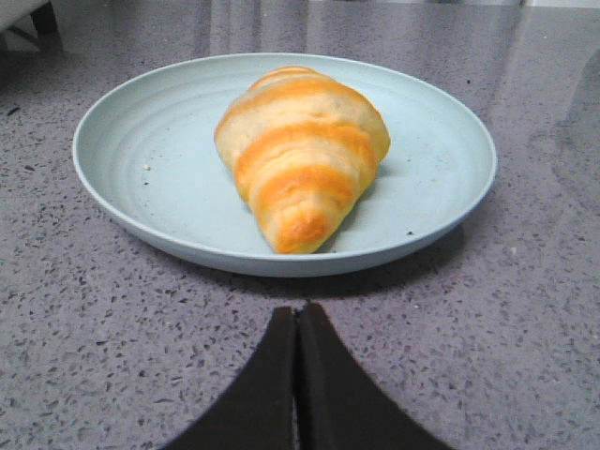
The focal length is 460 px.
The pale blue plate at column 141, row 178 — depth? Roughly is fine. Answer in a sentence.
By my estimate, the pale blue plate at column 141, row 178 is 233 mm from the camera.

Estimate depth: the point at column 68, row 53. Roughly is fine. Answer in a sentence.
The camera depth at the point at column 68, row 53 is 371 mm.

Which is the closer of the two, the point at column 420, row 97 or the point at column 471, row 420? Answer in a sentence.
Of the point at column 420, row 97 and the point at column 471, row 420, the lower depth value goes to the point at column 471, row 420.

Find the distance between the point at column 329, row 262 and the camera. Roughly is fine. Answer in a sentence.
The point at column 329, row 262 sits 164 mm from the camera.

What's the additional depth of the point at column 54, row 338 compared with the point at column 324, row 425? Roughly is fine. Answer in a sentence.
The point at column 54, row 338 is more remote from the camera than the point at column 324, row 425 by 96 mm.

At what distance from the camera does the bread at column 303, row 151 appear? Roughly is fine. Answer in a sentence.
Relative to the camera, the bread at column 303, row 151 sits at a depth of 193 mm.

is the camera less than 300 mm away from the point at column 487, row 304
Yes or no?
Yes.

